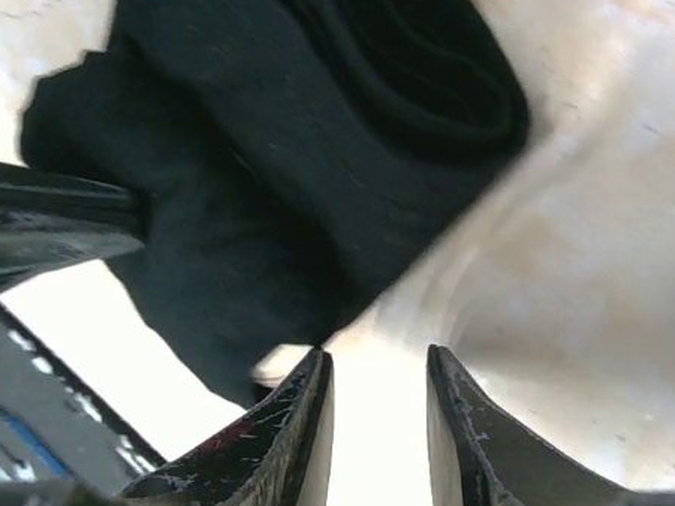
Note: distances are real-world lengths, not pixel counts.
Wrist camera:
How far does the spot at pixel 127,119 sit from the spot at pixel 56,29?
0.071 m.

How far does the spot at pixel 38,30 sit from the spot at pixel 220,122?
0.094 m.

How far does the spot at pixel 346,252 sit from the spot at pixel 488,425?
0.059 m.

